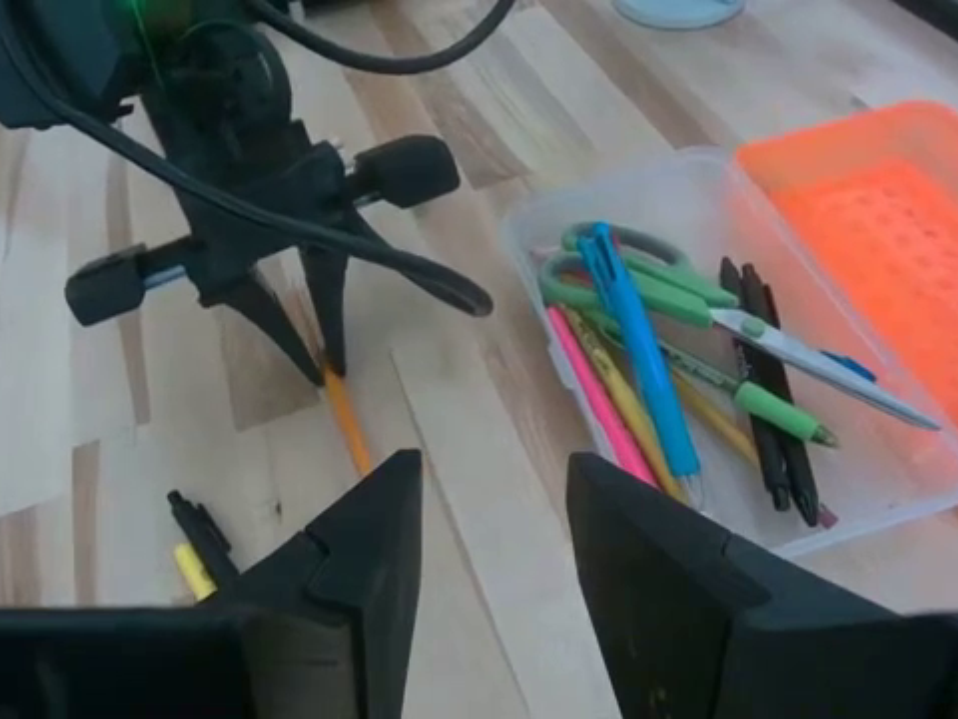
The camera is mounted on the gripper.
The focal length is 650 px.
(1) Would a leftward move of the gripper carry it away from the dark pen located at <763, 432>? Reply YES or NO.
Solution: YES.
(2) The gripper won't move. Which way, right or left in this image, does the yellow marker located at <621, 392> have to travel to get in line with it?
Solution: Left.
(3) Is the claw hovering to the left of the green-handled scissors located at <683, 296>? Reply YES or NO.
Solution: YES.
